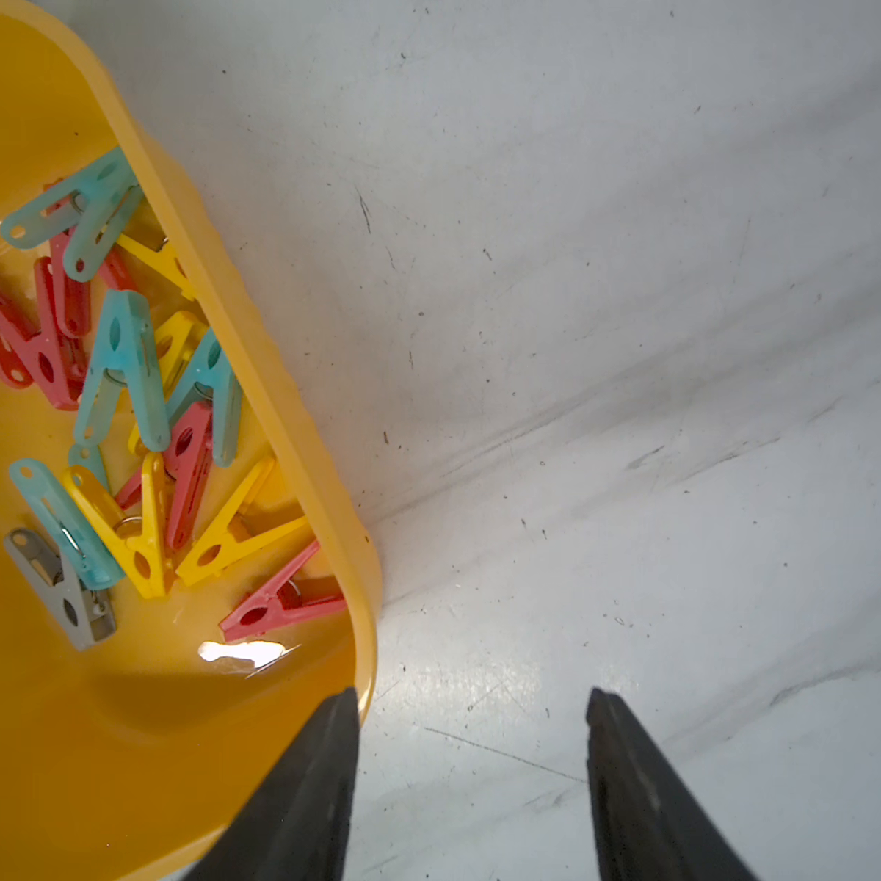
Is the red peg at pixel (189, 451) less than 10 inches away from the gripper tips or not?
Yes.
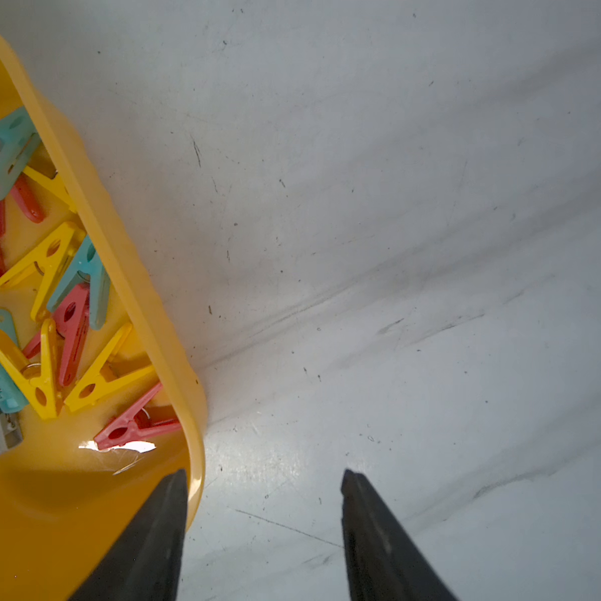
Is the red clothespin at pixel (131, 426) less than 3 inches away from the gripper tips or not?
No.
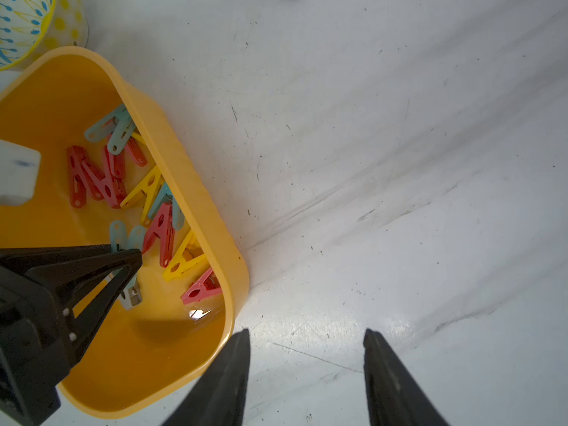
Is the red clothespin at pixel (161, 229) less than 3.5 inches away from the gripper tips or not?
No.
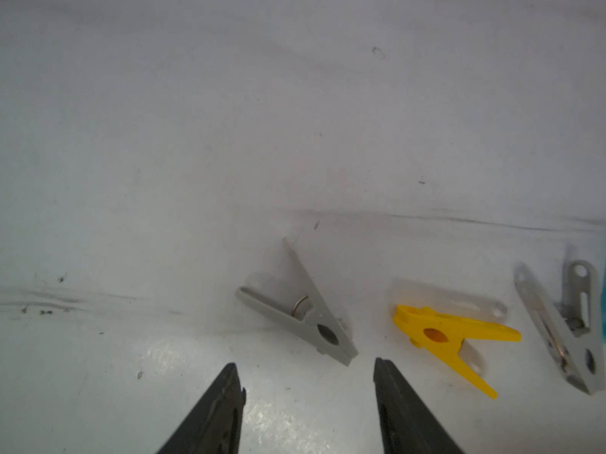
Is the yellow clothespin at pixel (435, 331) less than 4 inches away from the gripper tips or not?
Yes.
